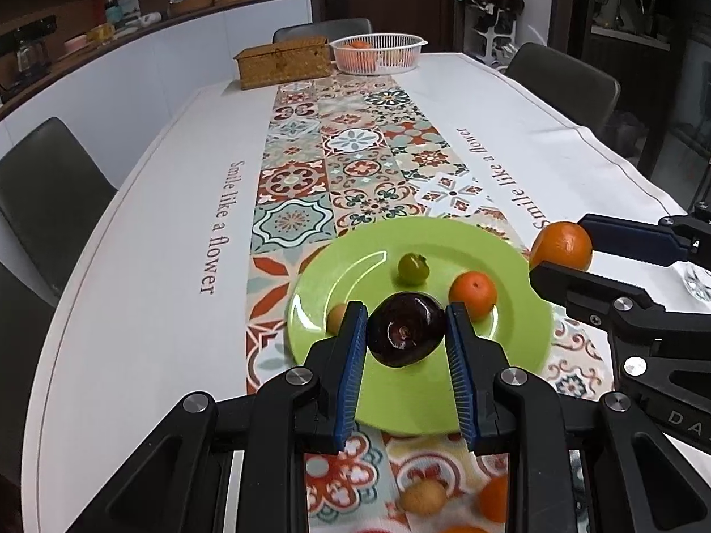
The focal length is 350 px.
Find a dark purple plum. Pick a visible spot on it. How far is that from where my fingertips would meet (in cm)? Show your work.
Where the fingertips would meet: pixel (405, 313), depth ≈ 13.1 cm
Dark purple plum: pixel (408, 324), depth ≈ 11.2 cm
Ahead = object depth - fingertip depth = 11.2 - 13.1 = -1.9 cm
Right of the fingertips ≈ 0.1 cm
Down from the fingertips ≈ -0.1 cm
Straight-line distance = sqrt(ahead^2 + right^2 + down^2) = sqrt((-1.9)^2 + 0.1^2 + (-0.1)^2) = 1.9 cm
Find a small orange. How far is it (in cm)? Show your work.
Position in the image: (473, 289)
Opposite edges: (456, 278), (491, 308)
Apparent size = sqrt((491 - 456)^2 + (308 - 278)^2) = 46 px
Real size ≈ 3.8 cm
Distance = focal length * real size / apparent size = 350 * 3.8 / 46 = 28.9 cm
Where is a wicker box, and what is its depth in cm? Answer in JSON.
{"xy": [272, 64], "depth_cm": 79.8}
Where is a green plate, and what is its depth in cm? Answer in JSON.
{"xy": [411, 399], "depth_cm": 22.2}
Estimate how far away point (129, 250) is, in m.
0.351
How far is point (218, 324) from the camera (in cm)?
28.0
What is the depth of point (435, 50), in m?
2.235
